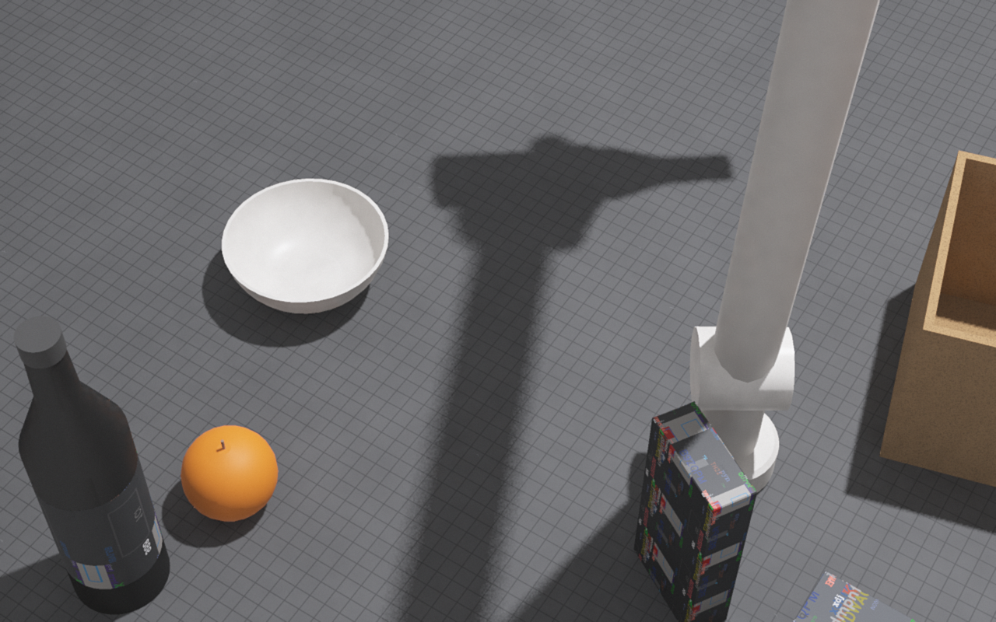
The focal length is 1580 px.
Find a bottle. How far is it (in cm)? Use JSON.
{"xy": [88, 479], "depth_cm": 107.8}
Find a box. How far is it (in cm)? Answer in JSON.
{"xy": [692, 515], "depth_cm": 110.8}
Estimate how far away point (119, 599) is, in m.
1.20
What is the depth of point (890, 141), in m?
1.55
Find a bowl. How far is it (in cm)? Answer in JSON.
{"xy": [305, 245], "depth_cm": 145.5}
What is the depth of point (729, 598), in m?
1.19
